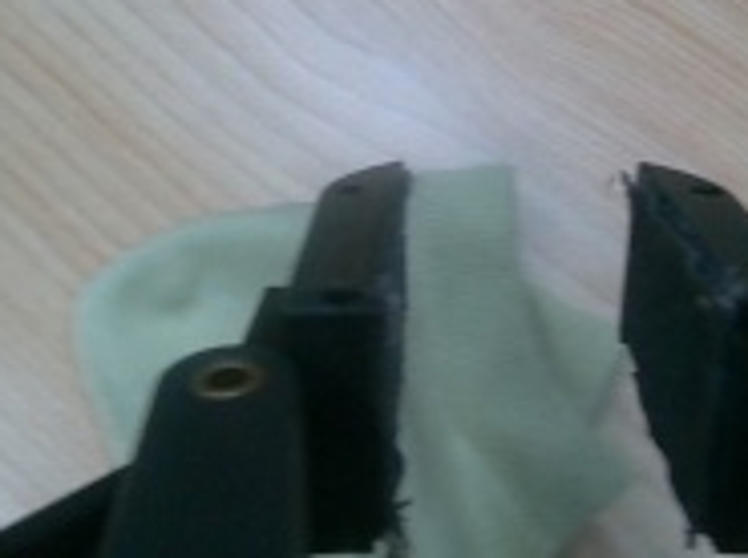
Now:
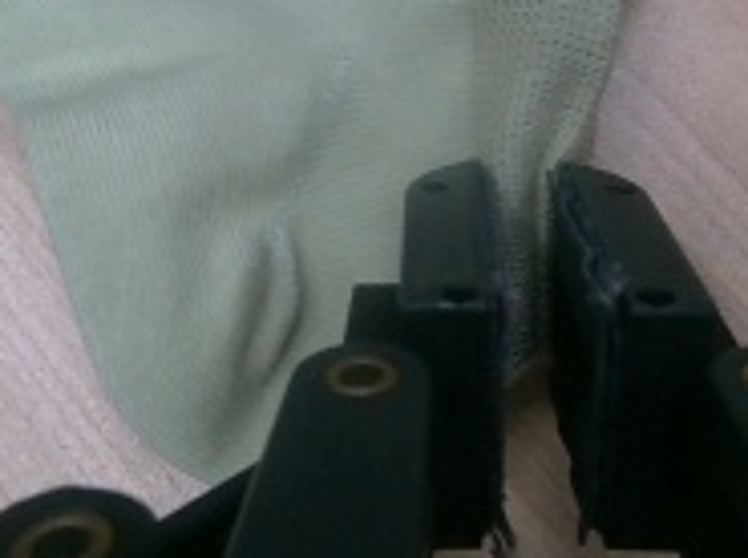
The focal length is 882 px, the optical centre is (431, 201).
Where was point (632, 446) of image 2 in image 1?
on the gripper
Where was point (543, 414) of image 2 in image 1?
on the gripper
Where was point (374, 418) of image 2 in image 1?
on the gripper
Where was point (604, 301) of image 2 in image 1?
on the gripper
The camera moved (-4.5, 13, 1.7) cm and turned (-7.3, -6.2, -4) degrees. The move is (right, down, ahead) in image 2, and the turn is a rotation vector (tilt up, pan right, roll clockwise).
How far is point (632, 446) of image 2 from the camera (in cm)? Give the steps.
Match in image 1: it moves with the camera, so can't triangulate
Depth ~ 7.5 cm
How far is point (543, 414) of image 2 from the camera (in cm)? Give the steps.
Match in image 1: it moves with the camera, so can't triangulate
Depth ~ 9.2 cm
